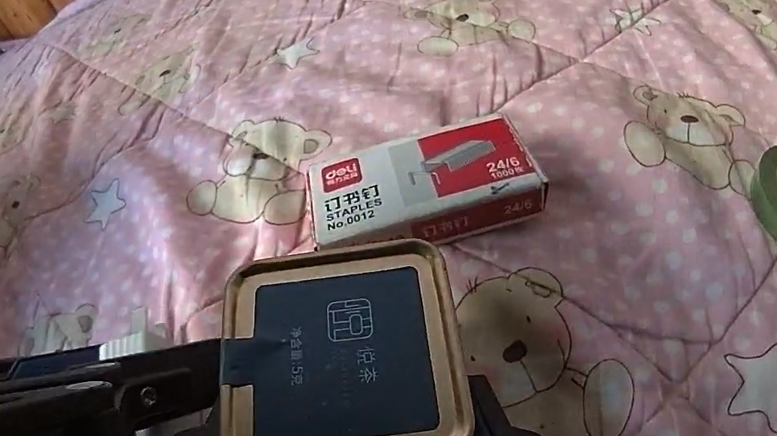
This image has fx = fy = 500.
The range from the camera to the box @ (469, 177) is 14.2 cm.
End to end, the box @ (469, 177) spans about 7.0 cm.
